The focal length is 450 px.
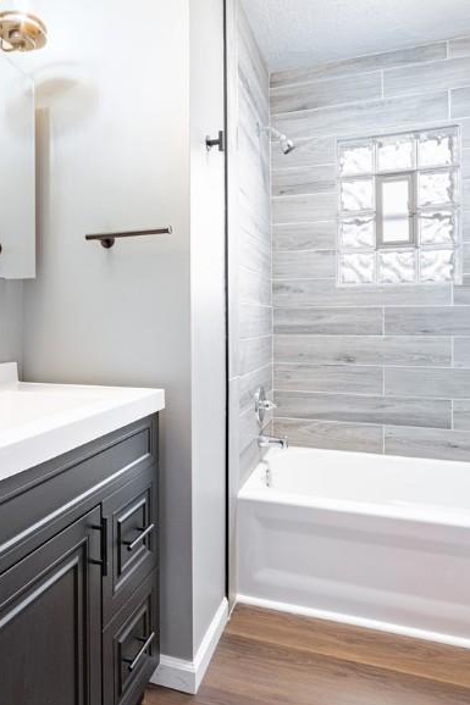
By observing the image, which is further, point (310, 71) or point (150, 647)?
point (310, 71)

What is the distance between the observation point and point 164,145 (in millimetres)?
1377

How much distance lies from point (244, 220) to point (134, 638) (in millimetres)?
1611

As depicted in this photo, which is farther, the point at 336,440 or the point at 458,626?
the point at 336,440

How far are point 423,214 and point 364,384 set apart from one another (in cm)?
100

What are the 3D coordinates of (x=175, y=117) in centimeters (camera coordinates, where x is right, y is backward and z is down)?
(-19, -136, -76)

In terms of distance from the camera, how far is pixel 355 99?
2.42 metres

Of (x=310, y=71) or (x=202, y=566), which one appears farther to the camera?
(x=310, y=71)

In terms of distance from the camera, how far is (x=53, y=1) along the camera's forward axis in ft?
4.90

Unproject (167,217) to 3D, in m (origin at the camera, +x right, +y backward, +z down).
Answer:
(-0.22, -1.39, -0.44)

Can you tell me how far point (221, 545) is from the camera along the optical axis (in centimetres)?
184

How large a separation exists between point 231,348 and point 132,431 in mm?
663

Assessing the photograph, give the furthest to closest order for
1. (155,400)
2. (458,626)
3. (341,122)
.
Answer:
(341,122) > (458,626) > (155,400)

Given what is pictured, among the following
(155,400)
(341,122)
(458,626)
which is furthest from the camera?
(341,122)

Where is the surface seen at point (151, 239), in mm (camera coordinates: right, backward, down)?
(-270, -1408, -370)

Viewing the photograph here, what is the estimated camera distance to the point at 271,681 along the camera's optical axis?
157 cm

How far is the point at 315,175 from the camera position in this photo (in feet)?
8.27

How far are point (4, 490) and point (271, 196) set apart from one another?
2.23 metres

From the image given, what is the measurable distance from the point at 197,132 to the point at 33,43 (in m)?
0.61

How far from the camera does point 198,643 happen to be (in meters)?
1.54

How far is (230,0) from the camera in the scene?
177 cm

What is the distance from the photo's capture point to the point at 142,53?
1376 millimetres

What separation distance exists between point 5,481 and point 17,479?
3 cm
